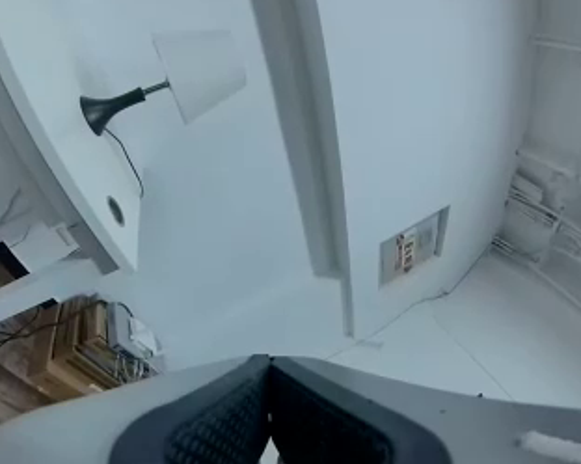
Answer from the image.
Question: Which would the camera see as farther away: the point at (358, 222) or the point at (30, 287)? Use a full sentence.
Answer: Of the point at (358, 222) and the point at (30, 287), the more remote from the camera is the point at (358, 222).

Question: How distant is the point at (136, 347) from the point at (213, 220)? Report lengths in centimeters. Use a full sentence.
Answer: The Euclidean distance from the point at (213, 220) to the point at (136, 347) measures 62.3 centimeters.

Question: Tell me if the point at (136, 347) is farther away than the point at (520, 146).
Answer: no

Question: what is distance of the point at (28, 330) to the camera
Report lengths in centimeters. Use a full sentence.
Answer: The camera sees the point at (28, 330) at a depth of 82.5 centimeters.

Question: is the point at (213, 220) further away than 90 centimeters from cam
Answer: yes

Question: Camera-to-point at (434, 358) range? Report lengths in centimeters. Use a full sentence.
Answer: The point at (434, 358) has a depth from the camera of 177.0 centimeters.

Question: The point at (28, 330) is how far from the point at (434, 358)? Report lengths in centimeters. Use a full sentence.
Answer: Between the point at (434, 358) and the point at (28, 330), the distance is 228.0 centimeters.

